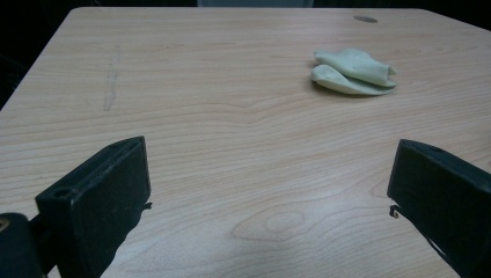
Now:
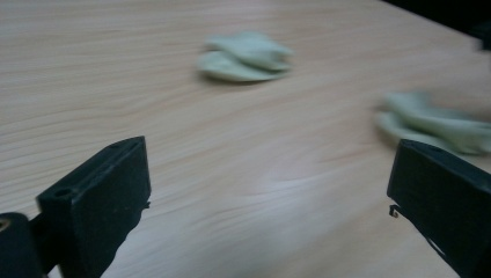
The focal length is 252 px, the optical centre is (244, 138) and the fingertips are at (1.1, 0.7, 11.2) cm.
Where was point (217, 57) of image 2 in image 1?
[326, 69]
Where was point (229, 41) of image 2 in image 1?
[333, 56]
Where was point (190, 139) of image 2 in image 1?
[311, 140]
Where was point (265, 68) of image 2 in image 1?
[375, 84]
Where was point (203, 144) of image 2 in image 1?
[324, 146]
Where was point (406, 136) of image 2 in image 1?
out of view
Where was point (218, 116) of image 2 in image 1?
[334, 123]
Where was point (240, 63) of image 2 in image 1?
[347, 77]
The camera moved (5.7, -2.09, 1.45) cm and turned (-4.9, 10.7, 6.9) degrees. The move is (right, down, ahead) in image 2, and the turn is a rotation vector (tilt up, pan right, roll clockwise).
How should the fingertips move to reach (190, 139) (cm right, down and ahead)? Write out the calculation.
In image 1: (311, 140)
Lens distortion: small
With the camera's turn undone = (311, 140) rotated by (4.9, -10.7, -6.9) degrees = (261, 114)
Disparity in x = 261 - 190 = 71 px
Pixels from centre = 261 - 244 = 17 px
Depth = (focal length * move right - pixels from centre * move ahead) / disparity = (252 * 5.7 - 17 * 1.45) / 71 = (1436.4 - 24.65) / 71 = 1411.75 / 71 = 19.9 cm
Right of the camera = (x - centre x) * depth / focal length = (190 - 244) * 19.9 / 252 = -4.3 cm
Down from the camera = (y - centre y) * depth / focal length = (139 - 138) * 19.9 / 252 = 0.1 cm
Offset = (right, down, depth) - fingertips = (-4.3, 0.1, 19.9) - (1.1, 0.7, 11.2) = (-5.4, -0.6, 8.7) cm
If I closed now, would that point be between the fingertips? no
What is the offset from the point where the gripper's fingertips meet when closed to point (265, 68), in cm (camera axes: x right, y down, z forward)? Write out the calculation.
In image 1: (375, 84)
Lens distortion: small
With the camera's turn undone = (375, 84) rotated by (4.9, -10.7, -6.9) degrees = (314, 54)
Disparity in x = 314 - 265 = 49 px
Pixels from centre = 314 - 244 = 70 px
Depth = (focal length * move right - pixels from centre * move ahead) / disparity = (252 * 5.7 - 70 * 1.45) / 49 = (1436.4 - 101.5) / 49 = 1334.9 / 49 = 27.2 cm
Right of the camera = (x - centre x) * depth / focal length = (265 - 244) * 27.2 / 252 = 2.3 cm
Down from the camera = (y - centre y) * depth / focal length = (68 - 138) * 27.2 / 252 = -7.6 cm
Offset = (right, down, depth) - fingertips = (2.3, -7.6, 27.2) - (1.1, 0.7, 11.2) = (1.2, -8.3, 16.0) cm
If I closed now, would that point be between the fingertips? no
